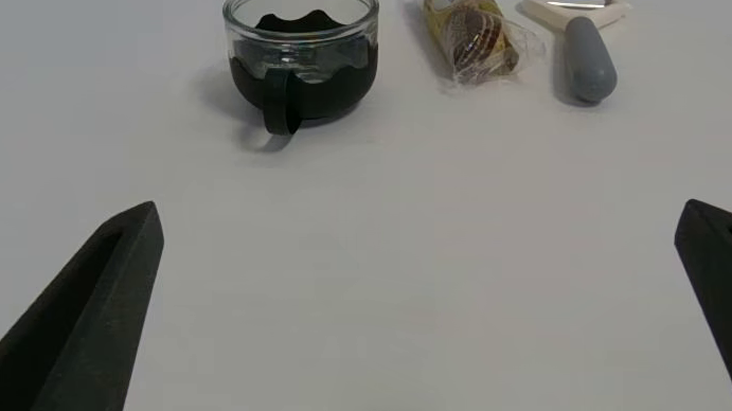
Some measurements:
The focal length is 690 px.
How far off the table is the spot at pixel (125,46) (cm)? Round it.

0 cm

